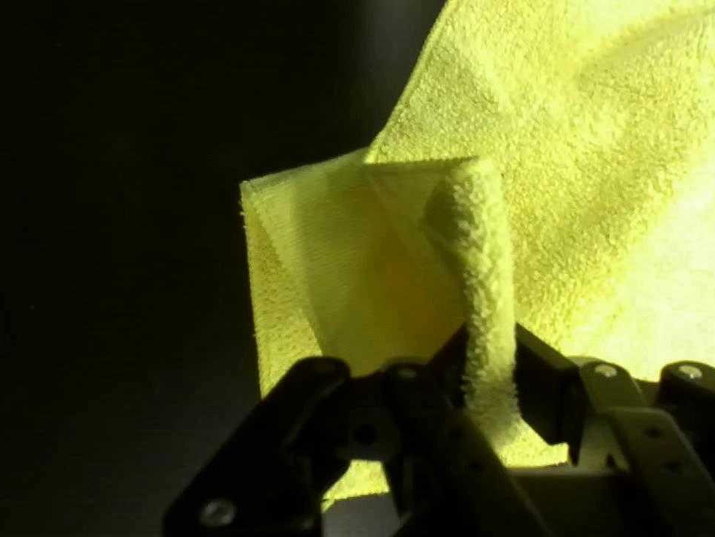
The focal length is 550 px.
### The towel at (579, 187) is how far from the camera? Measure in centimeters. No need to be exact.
22 centimeters

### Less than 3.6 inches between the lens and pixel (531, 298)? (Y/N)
N

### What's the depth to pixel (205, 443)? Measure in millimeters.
239 millimeters

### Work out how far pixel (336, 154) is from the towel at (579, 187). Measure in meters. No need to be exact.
0.10 meters

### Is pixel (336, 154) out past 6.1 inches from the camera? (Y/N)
Y

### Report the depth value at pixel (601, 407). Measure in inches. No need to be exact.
4 inches

